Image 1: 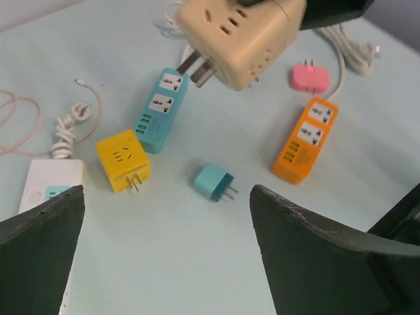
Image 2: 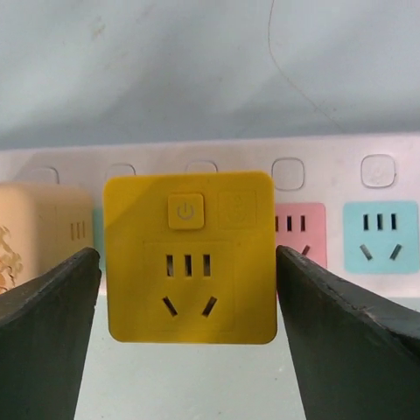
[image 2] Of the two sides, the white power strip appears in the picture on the right.
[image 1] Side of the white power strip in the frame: left.
